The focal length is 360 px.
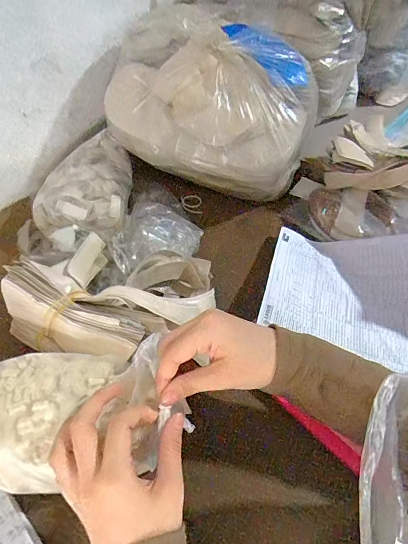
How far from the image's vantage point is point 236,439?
0.364 metres

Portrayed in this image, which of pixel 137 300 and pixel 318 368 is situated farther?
pixel 137 300

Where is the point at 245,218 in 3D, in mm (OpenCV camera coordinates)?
(67, -86, 586)

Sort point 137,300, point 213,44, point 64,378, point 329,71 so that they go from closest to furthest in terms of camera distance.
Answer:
point 64,378, point 137,300, point 213,44, point 329,71

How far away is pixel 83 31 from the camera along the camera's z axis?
1.796ft

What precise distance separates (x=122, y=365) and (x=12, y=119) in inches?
16.64

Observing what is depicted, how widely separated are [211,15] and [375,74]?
1.371 ft

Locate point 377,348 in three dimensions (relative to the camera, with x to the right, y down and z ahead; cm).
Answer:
(20.0, 8.8, 41.6)

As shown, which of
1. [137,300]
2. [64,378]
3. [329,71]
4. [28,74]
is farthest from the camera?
[329,71]

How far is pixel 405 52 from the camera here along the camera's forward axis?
28.42 inches

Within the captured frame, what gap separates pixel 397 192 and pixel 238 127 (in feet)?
0.797

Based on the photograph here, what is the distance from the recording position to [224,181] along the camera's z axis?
1.732 ft

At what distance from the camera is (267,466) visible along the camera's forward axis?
351mm

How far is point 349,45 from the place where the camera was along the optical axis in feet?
1.970

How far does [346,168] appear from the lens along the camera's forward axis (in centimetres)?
54.2

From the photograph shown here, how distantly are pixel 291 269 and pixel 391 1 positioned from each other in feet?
1.736

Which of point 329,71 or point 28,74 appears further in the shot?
point 329,71

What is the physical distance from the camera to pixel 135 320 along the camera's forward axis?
0.374 meters

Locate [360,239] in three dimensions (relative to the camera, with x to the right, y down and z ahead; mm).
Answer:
(217, -45, 502)

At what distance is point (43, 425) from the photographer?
0.308m

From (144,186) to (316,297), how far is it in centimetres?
32.0

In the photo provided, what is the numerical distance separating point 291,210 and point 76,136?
0.387m
